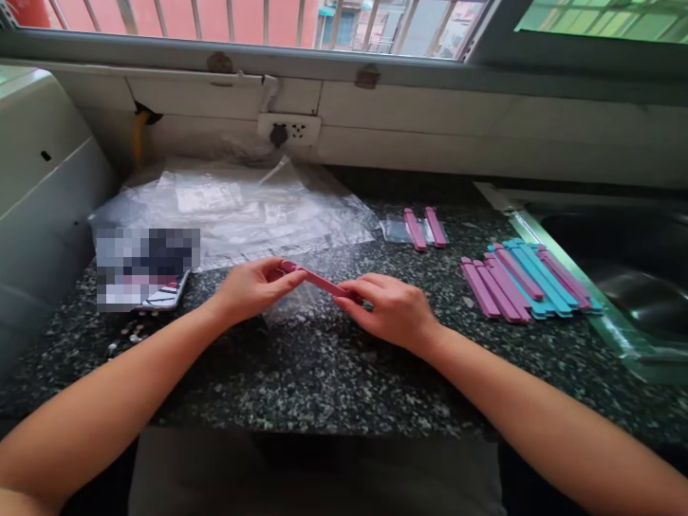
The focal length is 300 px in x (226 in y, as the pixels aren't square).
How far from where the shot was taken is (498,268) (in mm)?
485

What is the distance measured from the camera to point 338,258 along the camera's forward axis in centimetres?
44.8

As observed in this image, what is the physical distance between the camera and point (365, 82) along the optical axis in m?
0.488

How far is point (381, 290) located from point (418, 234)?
0.224 m

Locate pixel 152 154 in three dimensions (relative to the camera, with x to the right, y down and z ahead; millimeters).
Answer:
(-377, -273, 517)

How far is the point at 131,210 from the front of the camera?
1.368ft

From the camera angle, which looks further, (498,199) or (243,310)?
(498,199)

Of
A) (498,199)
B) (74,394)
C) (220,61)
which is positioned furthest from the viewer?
(498,199)

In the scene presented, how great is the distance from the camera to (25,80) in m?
0.281

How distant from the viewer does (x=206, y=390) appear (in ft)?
0.937

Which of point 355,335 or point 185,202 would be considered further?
point 185,202

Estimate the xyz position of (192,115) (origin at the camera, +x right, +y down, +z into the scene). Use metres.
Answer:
(-0.309, -0.389, 0.543)

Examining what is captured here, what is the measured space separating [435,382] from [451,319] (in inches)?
4.12

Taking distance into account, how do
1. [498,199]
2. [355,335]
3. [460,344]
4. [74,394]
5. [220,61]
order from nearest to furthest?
[74,394], [460,344], [355,335], [220,61], [498,199]

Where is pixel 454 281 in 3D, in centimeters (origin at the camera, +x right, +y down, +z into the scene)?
(15.1, 4.3, 46.4)

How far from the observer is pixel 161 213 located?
0.417 m

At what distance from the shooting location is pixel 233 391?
0.292 meters

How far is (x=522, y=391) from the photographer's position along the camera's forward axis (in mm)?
297

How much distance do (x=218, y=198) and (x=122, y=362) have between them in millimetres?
330

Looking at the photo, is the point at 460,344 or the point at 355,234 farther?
the point at 355,234

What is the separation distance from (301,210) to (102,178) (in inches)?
14.48

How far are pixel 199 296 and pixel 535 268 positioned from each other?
46.6 cm

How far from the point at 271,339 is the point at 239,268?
11.8cm
